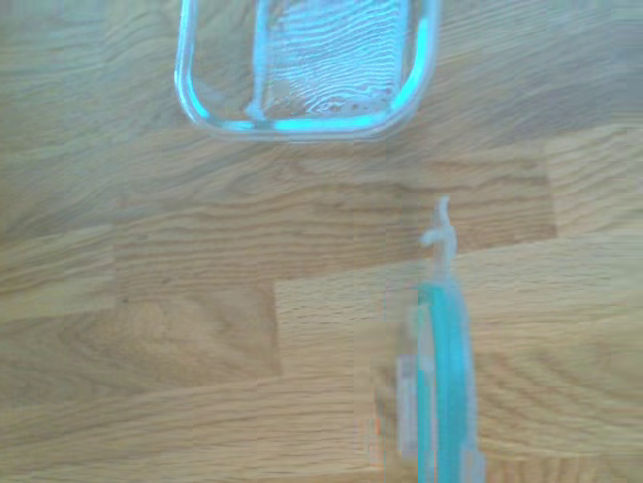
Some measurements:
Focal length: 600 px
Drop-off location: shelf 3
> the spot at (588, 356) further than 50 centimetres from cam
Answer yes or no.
No
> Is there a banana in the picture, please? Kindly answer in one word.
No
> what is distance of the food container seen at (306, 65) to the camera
34.4 centimetres
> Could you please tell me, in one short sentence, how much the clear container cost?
I can't tell the container's price from the photo.
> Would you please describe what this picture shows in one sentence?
A clear container with rounded corners and a blurry turquoise and translucent item rest on a wood-grain surface.
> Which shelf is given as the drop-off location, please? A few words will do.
Shelf 3
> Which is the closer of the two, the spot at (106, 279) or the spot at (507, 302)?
The spot at (507, 302)
